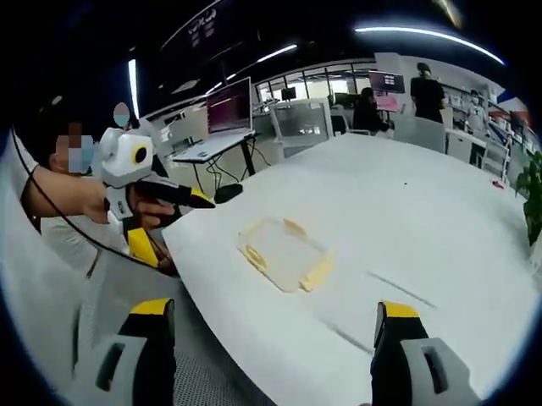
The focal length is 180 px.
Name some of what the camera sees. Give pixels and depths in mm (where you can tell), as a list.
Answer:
- grey floor [212,381]
- container [284,254]: 323 mm

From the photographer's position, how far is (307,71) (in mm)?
3468

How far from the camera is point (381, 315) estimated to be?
7.7 centimetres

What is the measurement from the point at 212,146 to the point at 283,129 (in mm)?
821

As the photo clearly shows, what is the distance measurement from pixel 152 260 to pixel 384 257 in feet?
1.11

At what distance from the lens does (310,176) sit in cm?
57.2

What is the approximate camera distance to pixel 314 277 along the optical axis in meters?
0.27

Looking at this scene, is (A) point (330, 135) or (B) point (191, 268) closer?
(B) point (191, 268)

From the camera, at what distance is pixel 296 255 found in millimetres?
314

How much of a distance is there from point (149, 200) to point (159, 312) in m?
0.22

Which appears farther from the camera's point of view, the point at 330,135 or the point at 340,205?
the point at 330,135

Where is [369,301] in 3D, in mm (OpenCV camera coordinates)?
(141, 126, 208)

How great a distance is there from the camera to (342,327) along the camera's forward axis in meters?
0.19

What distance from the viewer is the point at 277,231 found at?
0.38 metres

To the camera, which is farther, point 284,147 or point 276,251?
point 284,147

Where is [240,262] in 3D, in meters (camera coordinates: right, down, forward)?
(-0.061, 0.092, 0.329)

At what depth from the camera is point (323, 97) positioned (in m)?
0.99

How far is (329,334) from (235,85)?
2.860ft
